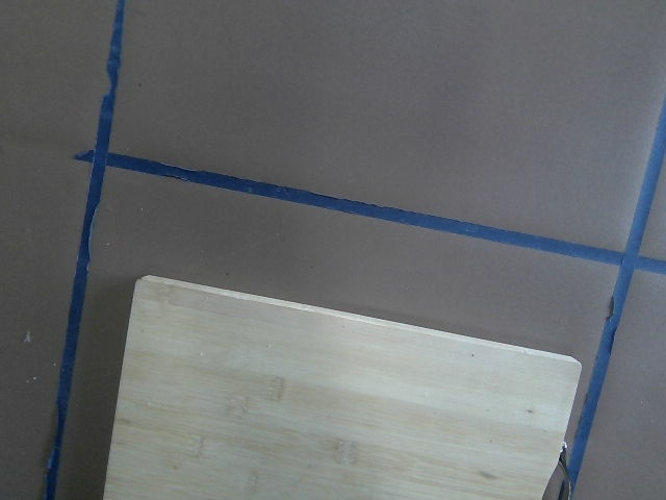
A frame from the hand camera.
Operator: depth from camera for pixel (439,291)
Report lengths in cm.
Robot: 36.7 centimeters
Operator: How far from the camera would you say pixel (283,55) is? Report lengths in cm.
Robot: 35.3 centimeters
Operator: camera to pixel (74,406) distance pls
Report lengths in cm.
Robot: 37.6 centimeters
